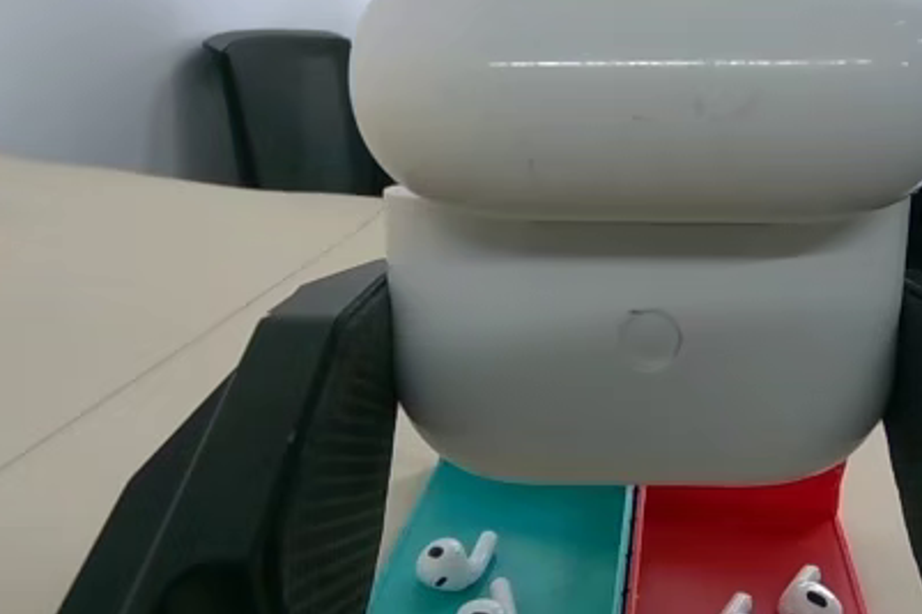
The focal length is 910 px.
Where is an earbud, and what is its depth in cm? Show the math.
Location: (442, 566)
Endpoints: (416, 570), (491, 558)
Apparent span = sqrt((491 - 416)^2 + (570 - 558)^2) = 76 px
Actual span ≈ 2.6 cm
Depth = focal length * actual span / apparent span = 910 * 2.6 / 76 = 31.1 cm
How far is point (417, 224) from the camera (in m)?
0.088
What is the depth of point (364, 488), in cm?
8.2
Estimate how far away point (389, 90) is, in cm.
7.8
